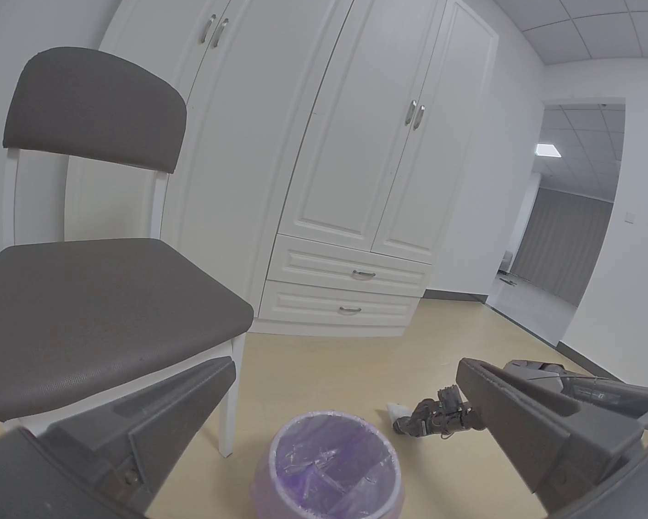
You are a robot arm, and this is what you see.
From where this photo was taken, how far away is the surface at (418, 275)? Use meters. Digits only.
1.123

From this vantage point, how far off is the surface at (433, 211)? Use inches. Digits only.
40.1

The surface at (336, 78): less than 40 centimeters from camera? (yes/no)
no

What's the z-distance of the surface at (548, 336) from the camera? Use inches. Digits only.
70.5

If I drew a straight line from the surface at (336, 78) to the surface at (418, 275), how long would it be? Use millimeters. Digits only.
936

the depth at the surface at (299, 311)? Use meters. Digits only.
1.001

